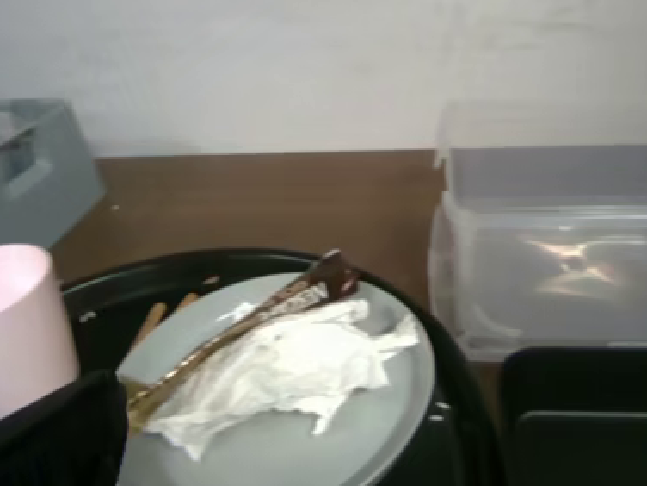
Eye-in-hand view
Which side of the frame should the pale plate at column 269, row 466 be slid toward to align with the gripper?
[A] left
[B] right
B
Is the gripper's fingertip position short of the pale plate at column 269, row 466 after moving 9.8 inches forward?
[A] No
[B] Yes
A
